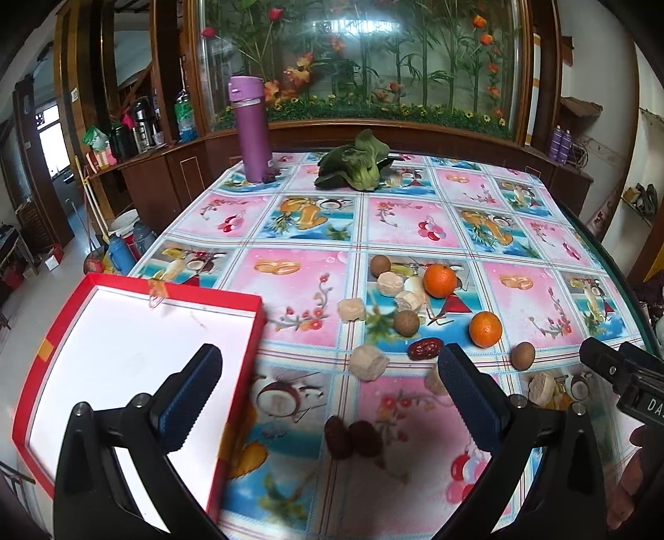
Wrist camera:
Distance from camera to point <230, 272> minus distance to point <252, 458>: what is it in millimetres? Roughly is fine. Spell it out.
One hundred forty-three millimetres

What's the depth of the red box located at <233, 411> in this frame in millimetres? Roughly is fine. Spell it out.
One hundred forty-two millimetres

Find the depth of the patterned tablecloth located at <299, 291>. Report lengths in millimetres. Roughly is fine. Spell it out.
Two hundred fifty-four millimetres

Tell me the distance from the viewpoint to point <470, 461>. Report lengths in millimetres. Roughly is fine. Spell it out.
One hundred twenty-three millimetres

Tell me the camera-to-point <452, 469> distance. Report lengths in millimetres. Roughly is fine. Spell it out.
One hundred twenty-one millimetres

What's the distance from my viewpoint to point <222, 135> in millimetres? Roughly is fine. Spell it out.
One thousand one hundred nineteen millimetres

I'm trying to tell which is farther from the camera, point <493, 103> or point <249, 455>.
Point <493, 103>

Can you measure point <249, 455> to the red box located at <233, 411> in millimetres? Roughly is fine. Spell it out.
Thirty-six millimetres

